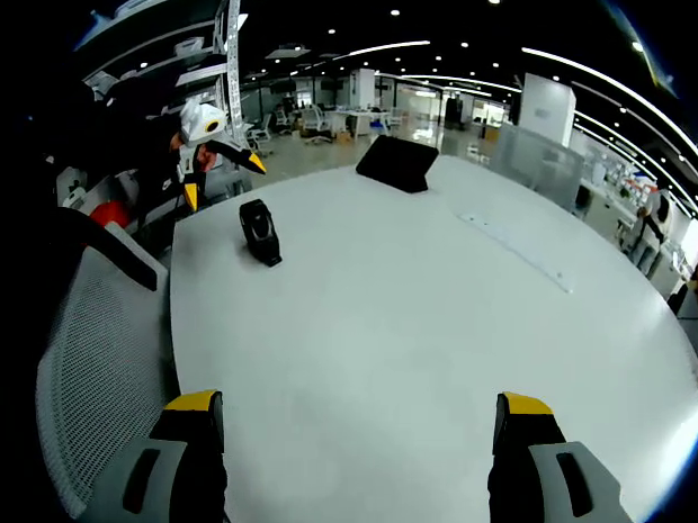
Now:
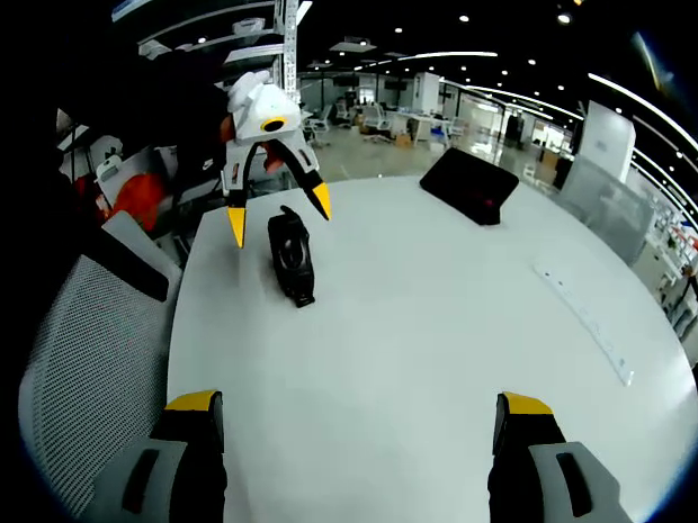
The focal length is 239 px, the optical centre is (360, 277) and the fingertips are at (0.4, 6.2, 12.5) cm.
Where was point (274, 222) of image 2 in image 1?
[244, 207]
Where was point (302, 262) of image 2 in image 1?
[268, 232]
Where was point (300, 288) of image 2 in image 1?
[269, 253]
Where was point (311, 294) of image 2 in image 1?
[278, 254]
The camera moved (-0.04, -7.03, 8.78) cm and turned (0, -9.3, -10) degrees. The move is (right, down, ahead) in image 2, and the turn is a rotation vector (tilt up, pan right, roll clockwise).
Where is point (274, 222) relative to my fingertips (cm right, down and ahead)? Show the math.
Match in image 1: (244, 207)
Lens distortion: too large to triangulate
Estimated depth ≈ 28.6 cm
Right of the camera ≈ -11.0 cm
Down from the camera ≈ -7.1 cm
From the fingertips = (right, down, depth) - fingertips = (-11.0, -7.1, 28.6) - (0.4, 6.2, 12.5) = (-11.4, -13.3, 16.1) cm
Between the fingers? no
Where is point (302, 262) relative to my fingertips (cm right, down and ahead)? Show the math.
Match in image 1: (268, 232)
Lens distortion: too large to triangulate
Estimated depth ≈ 27.6 cm
Right of the camera ≈ -6.9 cm
Down from the camera ≈ -1.7 cm
From the fingertips = (right, down, depth) - fingertips = (-6.9, -1.7, 27.6) - (0.4, 6.2, 12.5) = (-7.3, -7.9, 15.1) cm
Between the fingers? no
